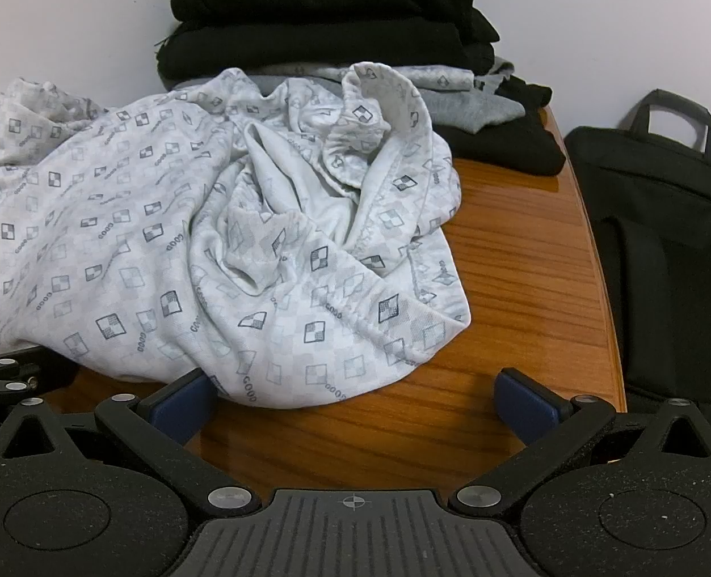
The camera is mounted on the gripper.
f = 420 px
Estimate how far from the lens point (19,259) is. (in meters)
0.165 m.
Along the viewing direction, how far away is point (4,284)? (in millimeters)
155 mm.
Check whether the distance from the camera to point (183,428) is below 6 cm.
No.
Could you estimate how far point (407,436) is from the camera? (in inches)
5.3 in.
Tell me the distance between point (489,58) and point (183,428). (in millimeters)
369 mm.
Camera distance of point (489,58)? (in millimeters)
328 mm.
